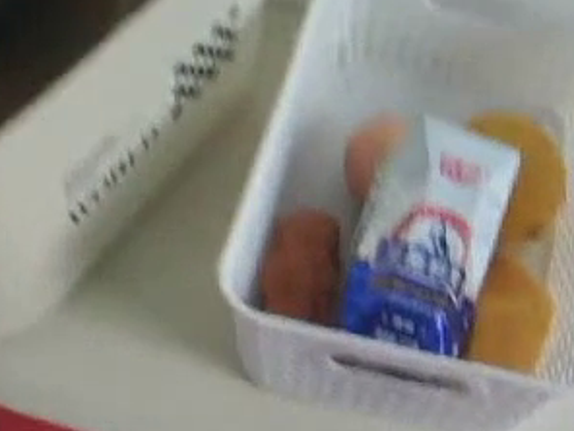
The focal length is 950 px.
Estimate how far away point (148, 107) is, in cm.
36.8
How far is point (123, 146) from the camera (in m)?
0.37
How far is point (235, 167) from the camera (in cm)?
45.8
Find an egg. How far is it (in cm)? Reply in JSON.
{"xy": [381, 134], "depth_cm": 43.1}
